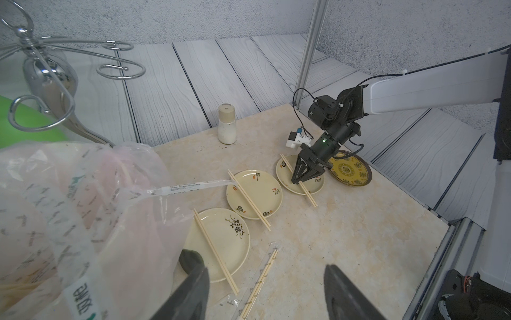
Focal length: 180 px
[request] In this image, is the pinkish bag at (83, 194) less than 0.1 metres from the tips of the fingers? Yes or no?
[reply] No.
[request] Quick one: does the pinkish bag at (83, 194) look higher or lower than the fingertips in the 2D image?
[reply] Higher.
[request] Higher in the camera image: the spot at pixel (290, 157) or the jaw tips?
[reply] The spot at pixel (290, 157).
